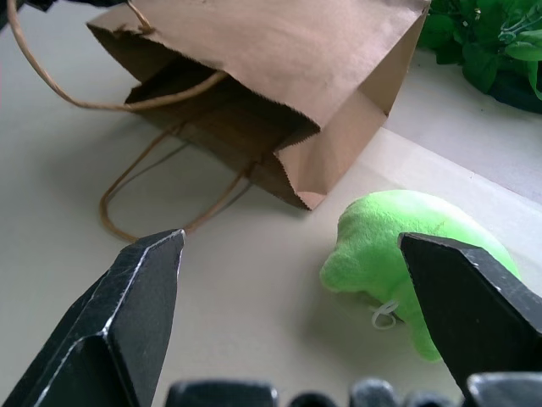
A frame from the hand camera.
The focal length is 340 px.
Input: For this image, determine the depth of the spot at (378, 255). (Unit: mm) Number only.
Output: 164
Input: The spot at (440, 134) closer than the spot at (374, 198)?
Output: nope
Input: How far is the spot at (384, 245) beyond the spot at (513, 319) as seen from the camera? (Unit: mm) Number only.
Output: 103
